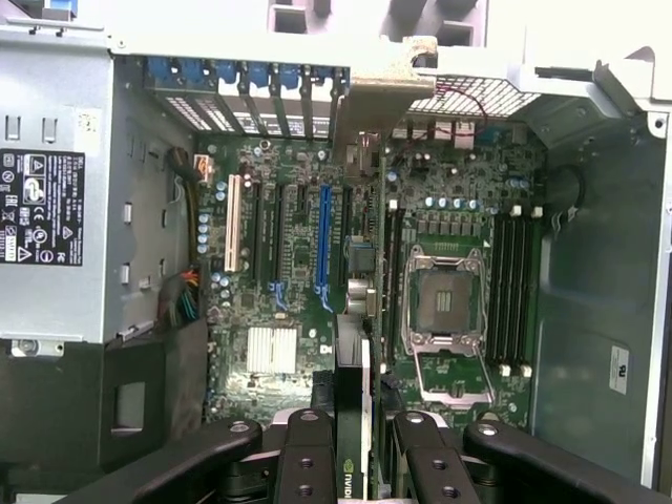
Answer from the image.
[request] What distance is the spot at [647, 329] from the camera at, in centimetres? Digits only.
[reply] 25.0
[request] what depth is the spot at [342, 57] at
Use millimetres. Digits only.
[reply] 230
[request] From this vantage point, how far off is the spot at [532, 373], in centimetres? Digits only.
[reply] 39.2
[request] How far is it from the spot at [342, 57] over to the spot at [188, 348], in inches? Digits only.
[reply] 9.1
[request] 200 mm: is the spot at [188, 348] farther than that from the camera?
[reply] yes
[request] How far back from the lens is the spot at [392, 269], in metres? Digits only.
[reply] 0.384
